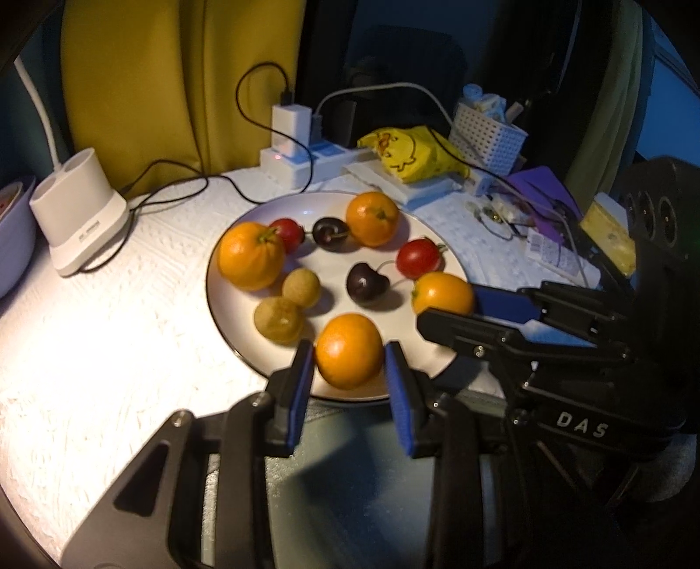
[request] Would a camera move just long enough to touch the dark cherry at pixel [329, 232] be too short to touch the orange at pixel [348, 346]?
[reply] No.
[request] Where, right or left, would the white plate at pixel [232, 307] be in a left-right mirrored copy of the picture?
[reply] Right.
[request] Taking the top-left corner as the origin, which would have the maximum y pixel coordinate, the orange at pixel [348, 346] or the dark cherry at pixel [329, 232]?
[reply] The orange.
